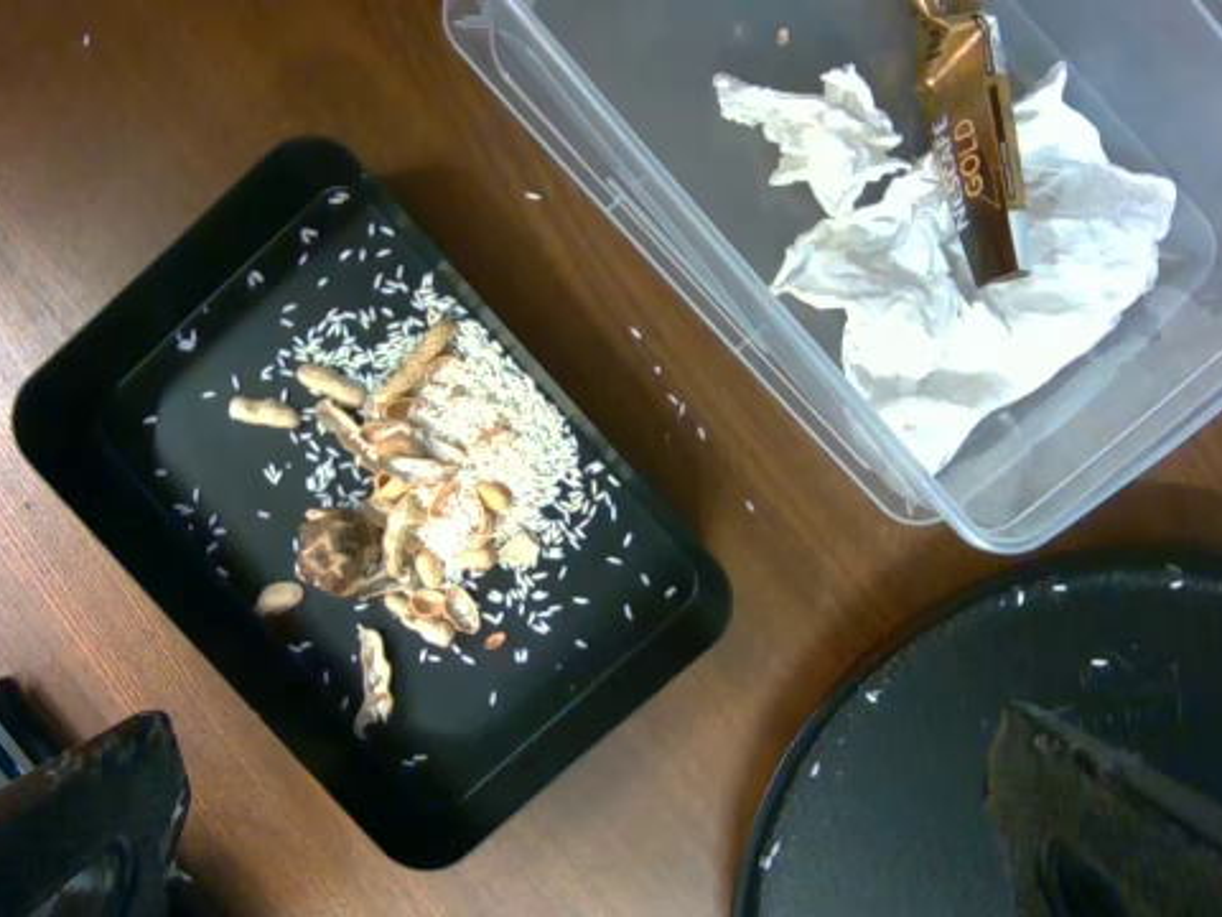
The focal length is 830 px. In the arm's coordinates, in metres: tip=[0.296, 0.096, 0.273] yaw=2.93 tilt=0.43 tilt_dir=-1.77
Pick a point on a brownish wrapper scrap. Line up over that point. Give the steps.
Brownish wrapper scrap: pixel (966, 103)
Going straight down, the gripper lands at: (592, 523)
Gap right in the picture ≈ 0.149 m
Gap up in the picture ≈ 0.175 m
Picture right, in the arm's axes = (cos(yaw), sin(yaw)) = (cos(2.93), sin(2.93)) = (-0.978, 0.210)
Picture up, in the arm's axes = (-sin(yaw), cos(yaw)) = (-0.210, -0.978)
Move = gap right × picture right + gap up × picture up = 0.149 × (-0.978, 0.210) + 0.175 × (-0.210, -0.978) = (-0.182, -0.140) m
New position = tip + move = (0.296, 0.096) + (-0.182, -0.140) = (0.114, -0.044) m
Distance to move = √((-0.182)² + (-0.140)²) = 0.230 m
Already lined up (within 0.02 m)? 0.230 ≥ 0.02, so no
